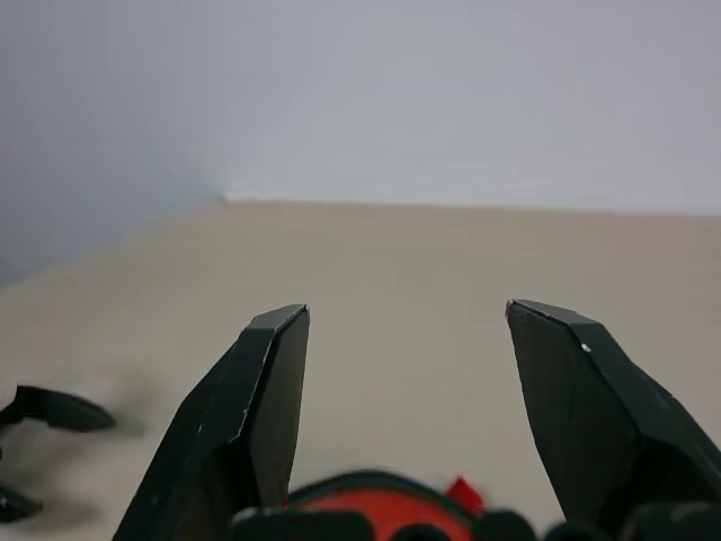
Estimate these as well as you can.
**Question:** When you look at this picture and think about how far things are from the camera, which would you say is nearer, point (x=51, y=423) or point (x=603, y=339)?
**Answer:** point (x=603, y=339)

**Question:** Find the depth of point (x=419, y=506).
**Answer:** approximately 9.3 inches

**Question:** From this vantage point, how far off is point (x=447, y=516)?
**Answer:** approximately 8.9 inches

**Question:** Nearer to camera: point (x=619, y=402), or point (x=423, y=472)?
**Answer:** point (x=619, y=402)

